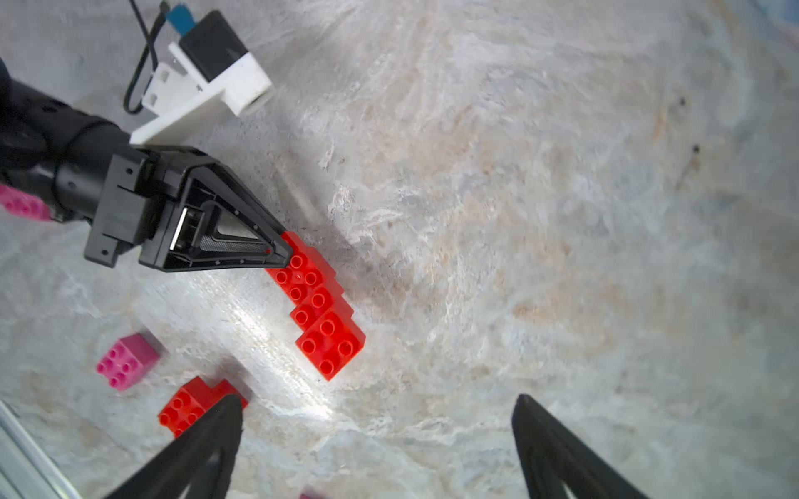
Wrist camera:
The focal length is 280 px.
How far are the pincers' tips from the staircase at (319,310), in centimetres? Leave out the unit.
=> 11.6
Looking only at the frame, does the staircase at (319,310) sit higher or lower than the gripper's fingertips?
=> higher
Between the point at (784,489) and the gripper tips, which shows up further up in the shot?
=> the gripper tips
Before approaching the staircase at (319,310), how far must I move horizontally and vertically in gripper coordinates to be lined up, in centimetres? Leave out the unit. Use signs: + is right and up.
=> -4.7, -3.9
